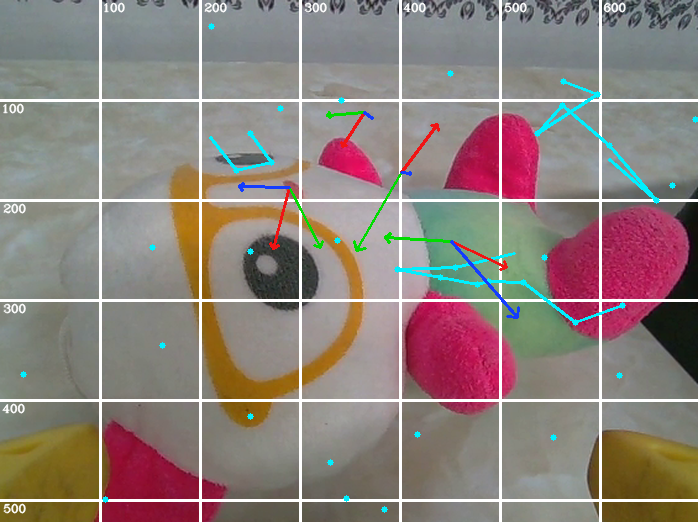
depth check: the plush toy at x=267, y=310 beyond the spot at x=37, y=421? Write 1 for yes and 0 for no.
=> 0
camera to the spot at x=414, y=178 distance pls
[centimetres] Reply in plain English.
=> The distance from the camera to the spot at x=414, y=178 is 30.6 centimetres.
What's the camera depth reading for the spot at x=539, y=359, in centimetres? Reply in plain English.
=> Relative to the camera, the spot at x=539, y=359 sits at a depth of 21.1 centimetres.
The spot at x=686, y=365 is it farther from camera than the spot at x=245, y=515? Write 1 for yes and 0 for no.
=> 1
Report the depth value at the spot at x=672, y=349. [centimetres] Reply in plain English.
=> The picture puts the spot at x=672, y=349 at a depth of 22.1 centimetres.
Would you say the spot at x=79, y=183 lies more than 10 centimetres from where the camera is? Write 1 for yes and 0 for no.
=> 1
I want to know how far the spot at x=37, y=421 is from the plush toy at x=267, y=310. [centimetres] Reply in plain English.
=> In the real scene, the spot at x=37, y=421 and the plush toy at x=267, y=310 are separated by 10.9 centimetres, point to point.
